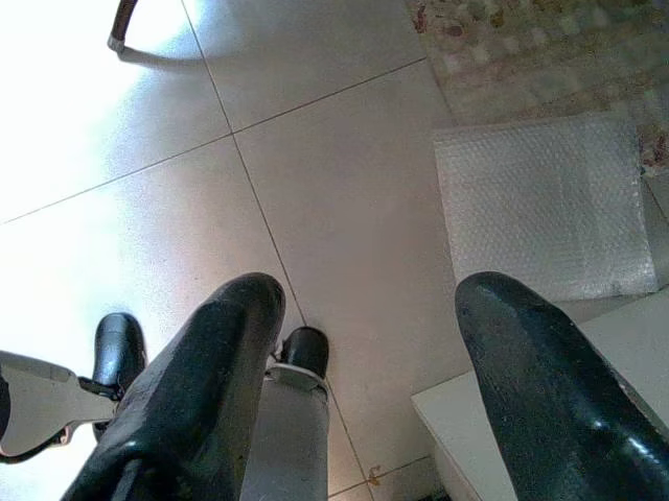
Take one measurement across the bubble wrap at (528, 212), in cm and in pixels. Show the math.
True span ≈ 31.6 cm
Edges: (447, 221), (641, 201)
Span in pixels = √((641 − 447)² + (221 − 201)²) = 195 px
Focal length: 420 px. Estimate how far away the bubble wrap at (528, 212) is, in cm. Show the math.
Distance = focal length × true span / span in pixels = 420 × 31.6 / 195 = 68.1 cm
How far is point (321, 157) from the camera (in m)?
0.693
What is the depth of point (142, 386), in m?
0.060
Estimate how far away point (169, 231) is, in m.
0.677
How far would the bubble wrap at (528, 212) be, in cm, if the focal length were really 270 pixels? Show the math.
Distance = focal length × true span / span in pixels = 270 × 31.6 / 195 = 43.8 cm
